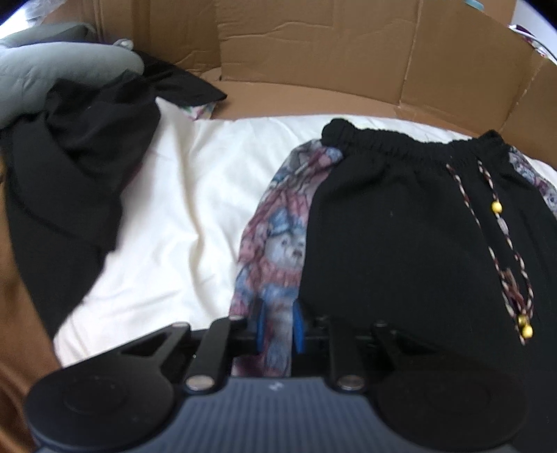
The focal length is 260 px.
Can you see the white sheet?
Yes.
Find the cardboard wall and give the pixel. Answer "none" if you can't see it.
(313, 45)
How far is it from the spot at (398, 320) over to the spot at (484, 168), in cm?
21.0
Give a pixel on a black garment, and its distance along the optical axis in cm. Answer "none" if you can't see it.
(400, 237), 17.6 cm
